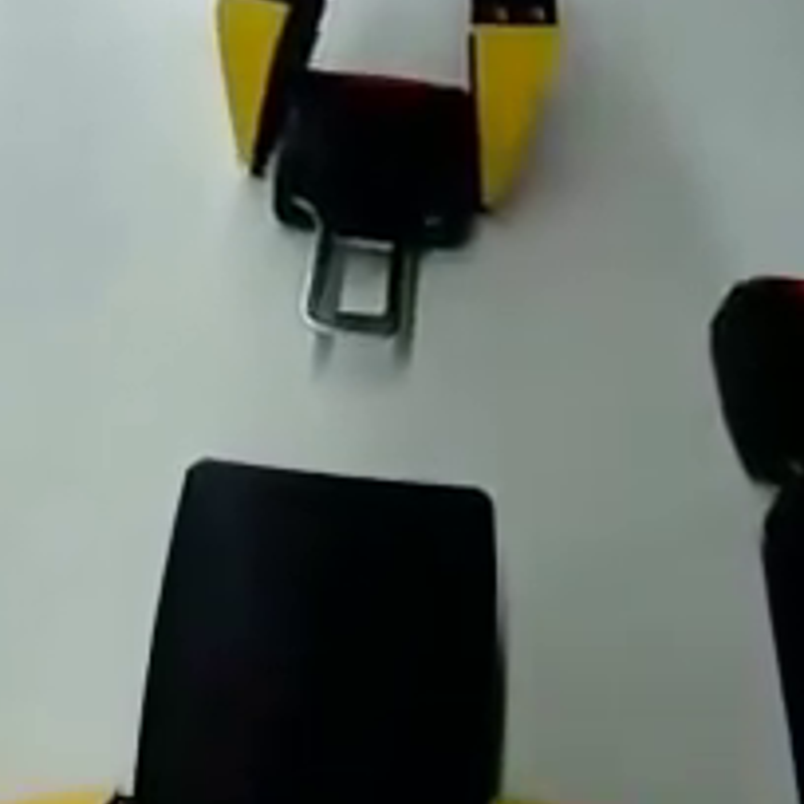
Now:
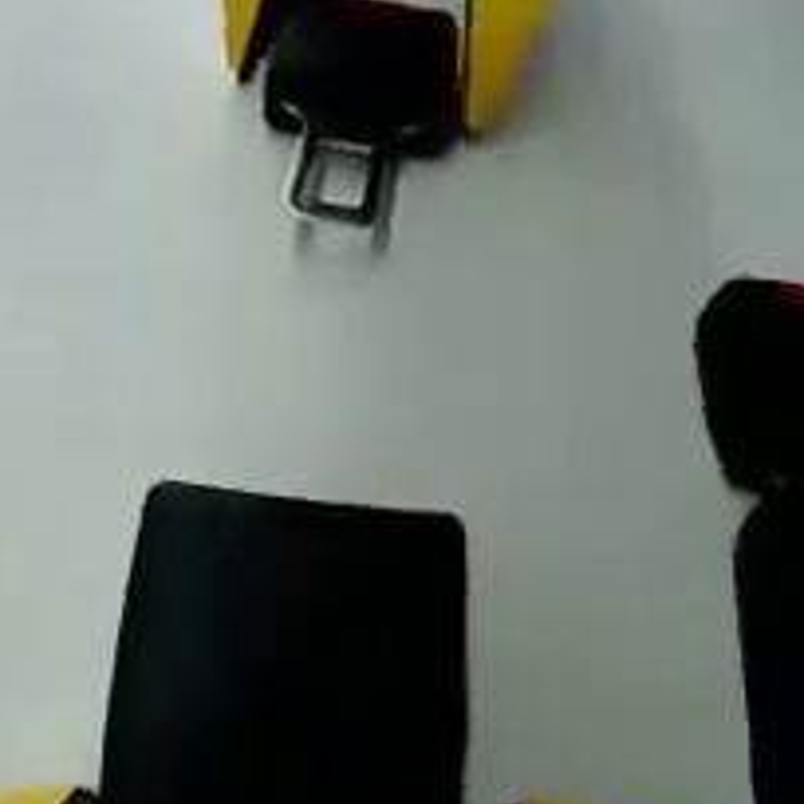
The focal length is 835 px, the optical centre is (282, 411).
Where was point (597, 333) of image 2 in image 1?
[613, 344]
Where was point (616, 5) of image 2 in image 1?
[624, 56]
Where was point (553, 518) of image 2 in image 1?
[579, 520]
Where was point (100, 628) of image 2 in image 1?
[134, 639]
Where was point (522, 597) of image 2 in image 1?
[551, 597]
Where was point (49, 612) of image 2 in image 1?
[83, 625]
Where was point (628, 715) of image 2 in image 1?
[663, 708]
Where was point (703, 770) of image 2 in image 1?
[742, 761]
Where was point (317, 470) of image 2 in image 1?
hidden
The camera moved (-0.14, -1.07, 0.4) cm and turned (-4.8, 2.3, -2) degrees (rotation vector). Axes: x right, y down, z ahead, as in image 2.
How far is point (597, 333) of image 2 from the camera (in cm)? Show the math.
In image 1: (613, 344)
Lens distortion: too large to triangulate
Depth ≈ 18.6 cm
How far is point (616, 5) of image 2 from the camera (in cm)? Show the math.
In image 1: (624, 56)
Lens distortion: too large to triangulate
Depth ≈ 28.3 cm
